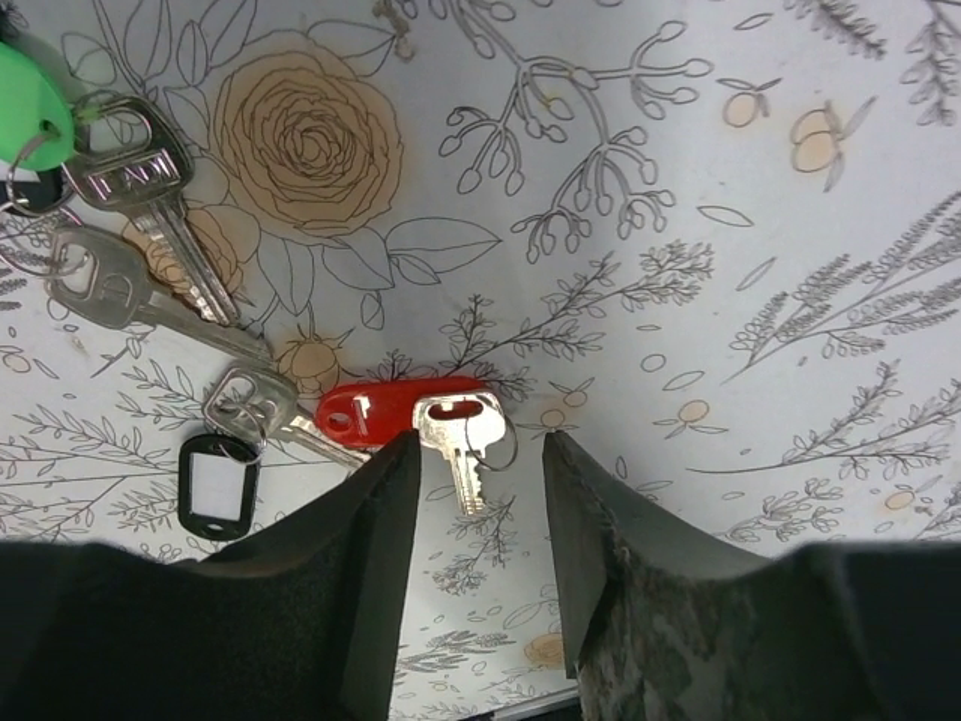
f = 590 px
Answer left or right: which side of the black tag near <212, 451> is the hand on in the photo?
Right

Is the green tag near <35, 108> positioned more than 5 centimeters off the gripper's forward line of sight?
Yes

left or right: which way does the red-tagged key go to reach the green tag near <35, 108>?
Left

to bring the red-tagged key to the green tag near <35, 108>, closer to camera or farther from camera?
Closer

